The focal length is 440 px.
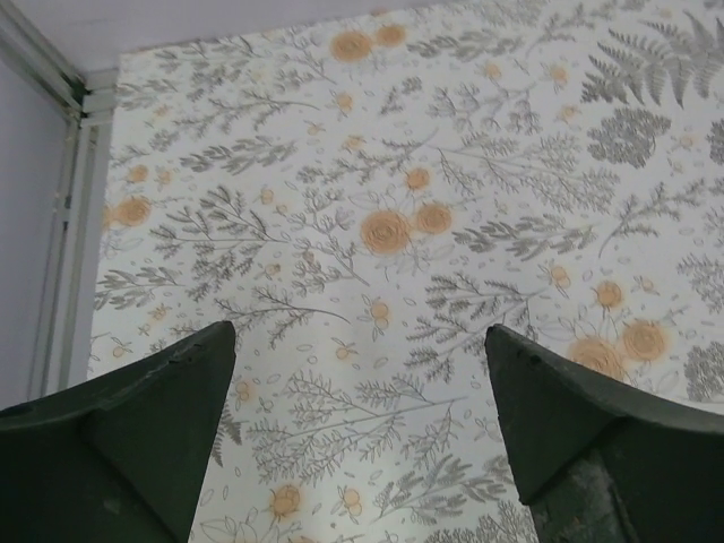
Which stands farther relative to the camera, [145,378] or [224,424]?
[224,424]

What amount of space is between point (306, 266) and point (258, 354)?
0.078 m

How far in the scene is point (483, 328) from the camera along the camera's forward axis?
325 millimetres

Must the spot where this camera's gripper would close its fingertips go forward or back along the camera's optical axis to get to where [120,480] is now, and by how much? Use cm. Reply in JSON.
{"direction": "back", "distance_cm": 7.0}

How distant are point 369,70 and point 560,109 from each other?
6.96 inches

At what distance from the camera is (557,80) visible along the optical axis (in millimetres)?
394

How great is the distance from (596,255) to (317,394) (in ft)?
0.775

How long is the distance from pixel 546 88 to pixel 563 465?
38.6 centimetres

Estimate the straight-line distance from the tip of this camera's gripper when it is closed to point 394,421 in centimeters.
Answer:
18.1

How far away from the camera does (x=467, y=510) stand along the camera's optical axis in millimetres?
286

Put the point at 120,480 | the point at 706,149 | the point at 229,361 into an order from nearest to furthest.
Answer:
1. the point at 120,480
2. the point at 229,361
3. the point at 706,149

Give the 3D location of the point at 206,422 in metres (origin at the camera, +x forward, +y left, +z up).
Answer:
(0.121, 0.043, -0.041)

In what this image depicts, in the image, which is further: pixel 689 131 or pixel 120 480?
pixel 689 131

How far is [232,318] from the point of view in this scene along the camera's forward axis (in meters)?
0.345

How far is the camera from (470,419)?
0.305 m

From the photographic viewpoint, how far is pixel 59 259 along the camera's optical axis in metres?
0.402

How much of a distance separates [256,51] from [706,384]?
47.4cm

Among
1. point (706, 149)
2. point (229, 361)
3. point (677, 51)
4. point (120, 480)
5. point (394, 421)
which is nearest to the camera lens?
point (120, 480)

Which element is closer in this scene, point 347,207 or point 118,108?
point 347,207

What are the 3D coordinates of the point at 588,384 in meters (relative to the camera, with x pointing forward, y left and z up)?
(0.091, -0.047, -0.022)

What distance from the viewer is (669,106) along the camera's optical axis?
1.231 ft

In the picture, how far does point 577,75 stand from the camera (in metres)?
0.394

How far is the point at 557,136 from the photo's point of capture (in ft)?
1.228

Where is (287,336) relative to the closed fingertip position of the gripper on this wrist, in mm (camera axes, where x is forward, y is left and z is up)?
(187, 56, -27)

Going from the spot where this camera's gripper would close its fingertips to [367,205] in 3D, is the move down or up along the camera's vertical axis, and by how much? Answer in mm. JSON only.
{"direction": "up", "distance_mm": 78}

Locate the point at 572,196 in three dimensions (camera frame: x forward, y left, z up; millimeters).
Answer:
(355, -169, 64)

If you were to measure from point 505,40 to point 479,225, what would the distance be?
198 millimetres
